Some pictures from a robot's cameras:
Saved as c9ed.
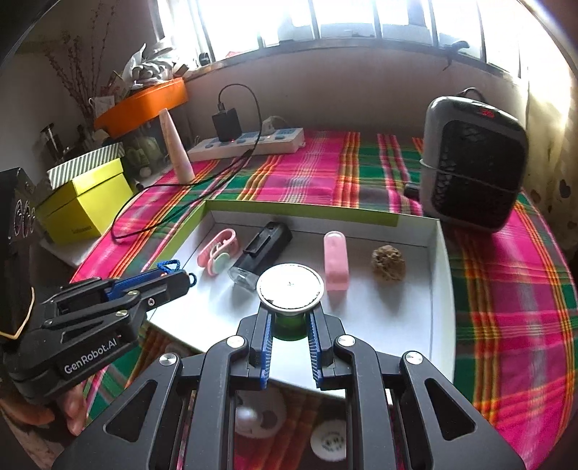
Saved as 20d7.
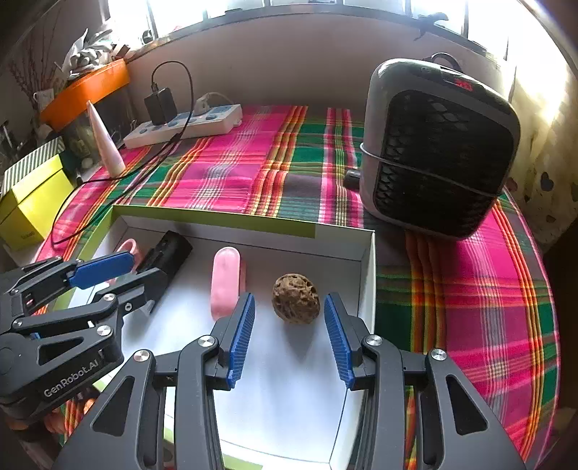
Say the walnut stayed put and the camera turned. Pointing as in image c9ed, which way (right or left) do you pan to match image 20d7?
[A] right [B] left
A
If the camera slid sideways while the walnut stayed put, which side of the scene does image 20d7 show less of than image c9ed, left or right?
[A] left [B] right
A
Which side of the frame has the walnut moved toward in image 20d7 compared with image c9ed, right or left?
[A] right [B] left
B
